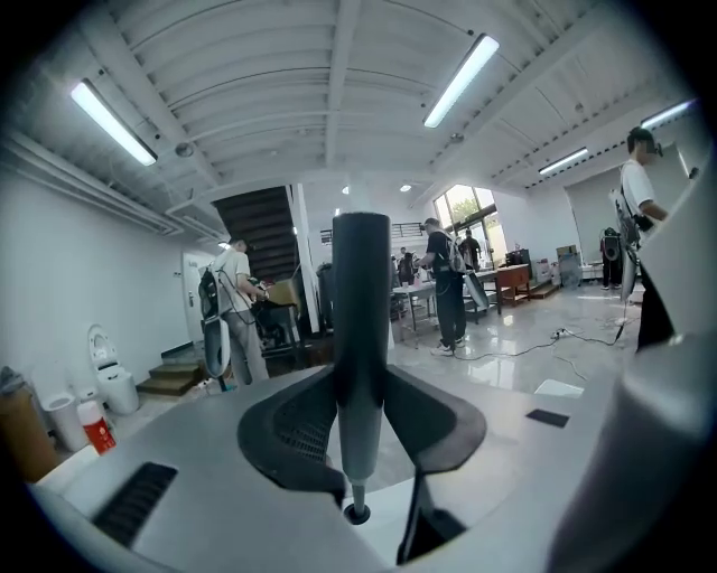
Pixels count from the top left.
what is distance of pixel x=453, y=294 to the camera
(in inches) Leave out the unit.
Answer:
106.8
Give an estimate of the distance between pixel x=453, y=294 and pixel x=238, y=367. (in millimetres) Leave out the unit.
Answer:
3558
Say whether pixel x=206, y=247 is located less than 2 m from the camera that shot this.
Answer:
no
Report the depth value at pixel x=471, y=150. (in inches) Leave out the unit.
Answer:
131.7
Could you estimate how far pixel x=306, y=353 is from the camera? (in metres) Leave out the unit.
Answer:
3.017
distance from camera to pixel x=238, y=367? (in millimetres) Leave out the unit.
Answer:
1923
